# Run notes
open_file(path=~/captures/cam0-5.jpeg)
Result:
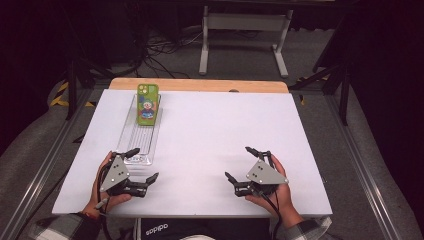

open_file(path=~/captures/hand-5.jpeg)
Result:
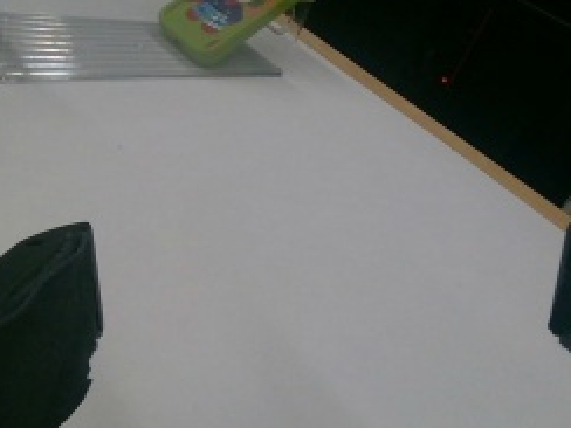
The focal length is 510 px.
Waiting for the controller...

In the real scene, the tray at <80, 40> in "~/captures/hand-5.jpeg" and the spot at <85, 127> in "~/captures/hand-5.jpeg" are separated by 8.2 cm, point to point.
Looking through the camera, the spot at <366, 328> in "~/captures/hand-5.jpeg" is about 25.2 cm away.
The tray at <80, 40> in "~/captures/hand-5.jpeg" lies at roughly 33.8 cm from the camera.
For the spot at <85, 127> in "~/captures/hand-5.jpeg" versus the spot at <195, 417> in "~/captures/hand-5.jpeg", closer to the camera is the spot at <195, 417> in "~/captures/hand-5.jpeg".
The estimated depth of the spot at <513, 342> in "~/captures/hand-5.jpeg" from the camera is 28.6 cm.
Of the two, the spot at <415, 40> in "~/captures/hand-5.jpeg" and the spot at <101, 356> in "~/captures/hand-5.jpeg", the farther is the spot at <415, 40> in "~/captures/hand-5.jpeg".
